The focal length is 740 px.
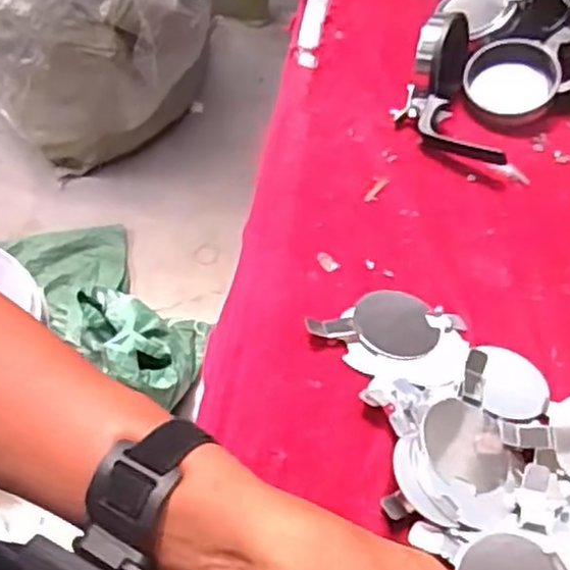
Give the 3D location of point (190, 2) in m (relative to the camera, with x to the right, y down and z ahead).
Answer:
(-0.191, -0.562, 1.490)

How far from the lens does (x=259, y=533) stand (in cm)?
30.3

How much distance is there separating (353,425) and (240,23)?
1.788 metres

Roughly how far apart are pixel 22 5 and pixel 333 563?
4.376ft

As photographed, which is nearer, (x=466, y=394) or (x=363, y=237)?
(x=466, y=394)

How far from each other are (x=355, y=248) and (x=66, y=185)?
1.248 meters

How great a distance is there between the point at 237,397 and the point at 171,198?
1.221m

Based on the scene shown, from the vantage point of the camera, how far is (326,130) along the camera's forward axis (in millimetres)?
613

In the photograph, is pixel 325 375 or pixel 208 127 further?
pixel 208 127

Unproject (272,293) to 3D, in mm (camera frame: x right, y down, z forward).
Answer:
(-9, 6, 506)

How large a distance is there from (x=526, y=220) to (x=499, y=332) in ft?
0.381

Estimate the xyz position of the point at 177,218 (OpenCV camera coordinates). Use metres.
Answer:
(-0.231, -0.142, 1.588)

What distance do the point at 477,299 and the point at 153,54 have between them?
113.5cm

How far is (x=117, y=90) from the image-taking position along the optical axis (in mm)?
1515

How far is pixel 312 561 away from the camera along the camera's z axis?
0.968 ft

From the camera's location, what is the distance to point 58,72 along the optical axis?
1.467m

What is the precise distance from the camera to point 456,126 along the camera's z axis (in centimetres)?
63.1

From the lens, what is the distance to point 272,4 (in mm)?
2199

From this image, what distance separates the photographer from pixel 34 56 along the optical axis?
54.55 inches

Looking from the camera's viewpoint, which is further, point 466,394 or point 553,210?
point 553,210

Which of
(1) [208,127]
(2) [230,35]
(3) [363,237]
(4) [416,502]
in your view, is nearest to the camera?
(4) [416,502]

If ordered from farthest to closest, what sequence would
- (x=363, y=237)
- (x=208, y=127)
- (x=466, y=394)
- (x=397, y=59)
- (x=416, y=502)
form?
(x=208, y=127)
(x=397, y=59)
(x=363, y=237)
(x=466, y=394)
(x=416, y=502)

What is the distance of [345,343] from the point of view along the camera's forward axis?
479mm
